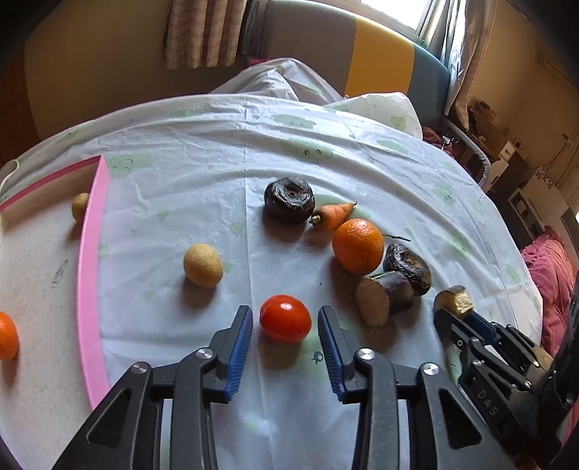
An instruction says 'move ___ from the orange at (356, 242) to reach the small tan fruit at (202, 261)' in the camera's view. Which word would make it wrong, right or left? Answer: right
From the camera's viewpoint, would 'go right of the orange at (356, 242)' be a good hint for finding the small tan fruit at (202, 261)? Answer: no
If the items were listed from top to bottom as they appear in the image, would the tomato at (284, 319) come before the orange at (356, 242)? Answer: no
